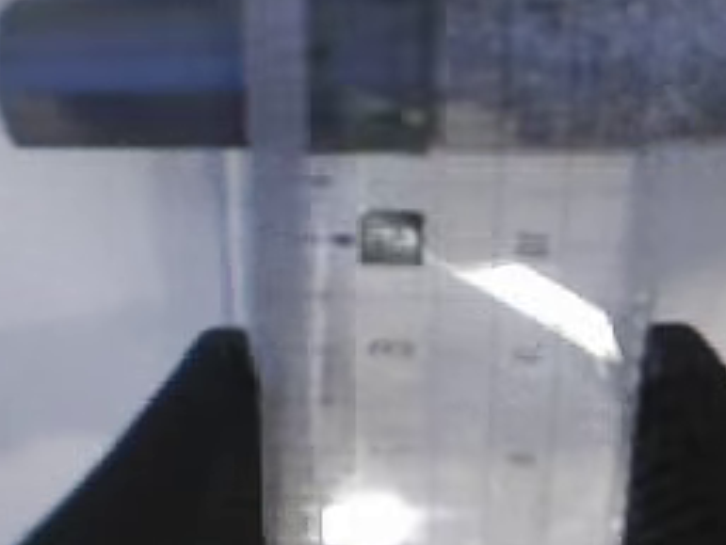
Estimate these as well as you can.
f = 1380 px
Query: How far away from the viewer does pixel (317, 117) sit? No need to be exact.
Result: 10cm
Query: From where this photo was taken, how far away is pixel (9, 402)? No need to be exact.
Result: 14cm
Query: is pixel (38, 489) nearer to camera compared to pixel (281, 320)
Answer yes or no.
Result: no
Query: I want to know how far pixel (701, 100) is from the camera. No need to be exact.
Result: 10cm
Query: how far is pixel (425, 283) from pixel (317, 117) in real life
No need to be exact.
Result: 2cm
Query: What's the camera's distance to pixel (425, 283)? No need to be exact.
Result: 11cm
Query: Depth estimate for pixel (32, 354), please. No need to be exact.
Result: 13cm
Query: Now find how far pixel (701, 100) is from pixel (38, 489). No need to be exact.
Result: 8cm
